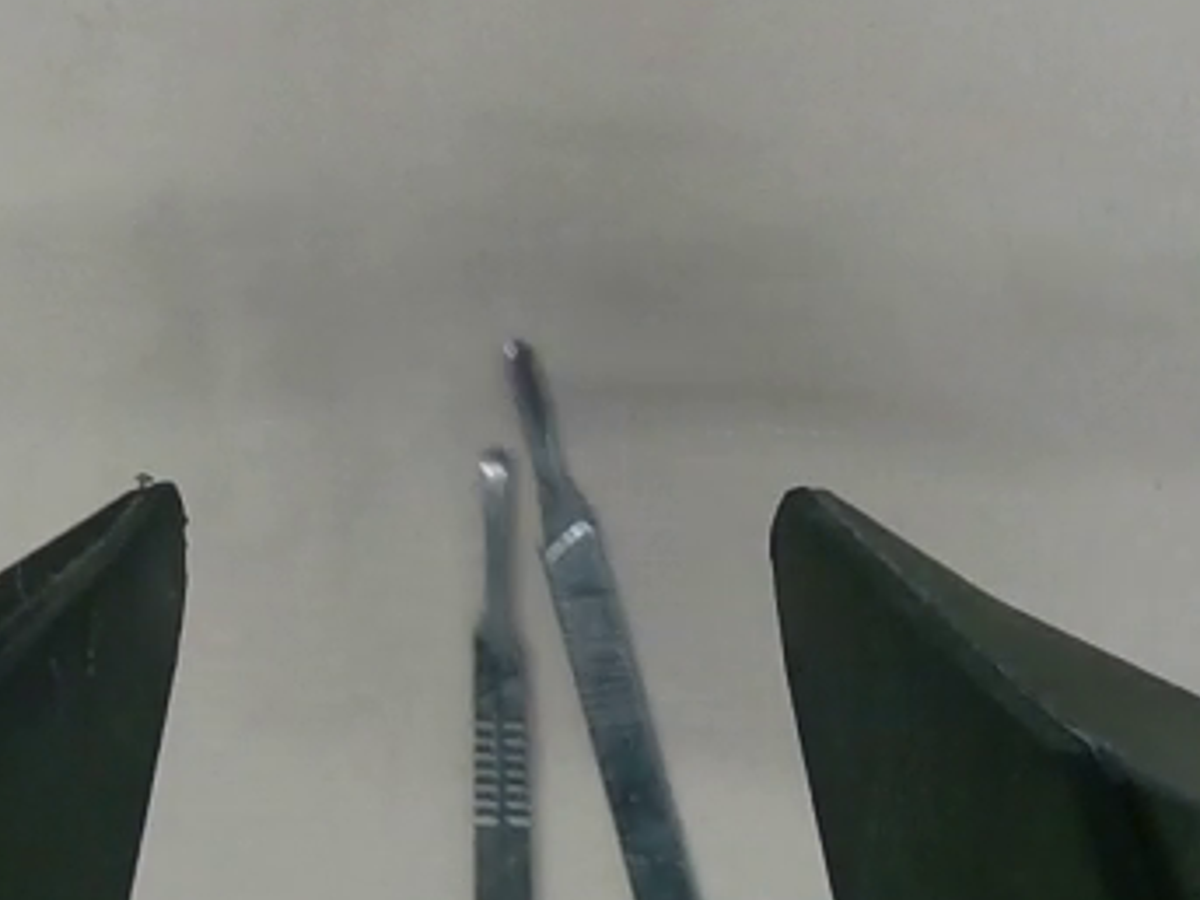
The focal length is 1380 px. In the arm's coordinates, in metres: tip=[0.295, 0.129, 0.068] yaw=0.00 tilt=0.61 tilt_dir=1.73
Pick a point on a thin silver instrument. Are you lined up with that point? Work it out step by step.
Thin silver instrument: at (589, 614)
Going straight down, the gripper lands at: (526, 372)
Gap right in the picture ≈ 0.010 m
Gap up in the picture ≈ -0.040 m
Picture right, in the arm's axes = (cos(yaw), sin(yaw)) = (cos(0.00), sin(0.00)) = (1.000, 0.000)
Picture up, in the arm's axes = (-sin(yaw), cos(yaw)) = (0.000, 1.000)
Move = gap right × picture right + gap up × picture up = 0.010 × (1.000, 0.000) + (-0.040) × (0.000, 1.000) = (0.010, -0.040) m
Target = tip + move = (0.295, 0.129) + (0.010, -0.040) = (0.305, 0.089) m
Distance to move = √(0.010² + (-0.040)²) = 0.041 m
Lined up (within 0.02 m)? 0.041 ≥ 0.02, so no
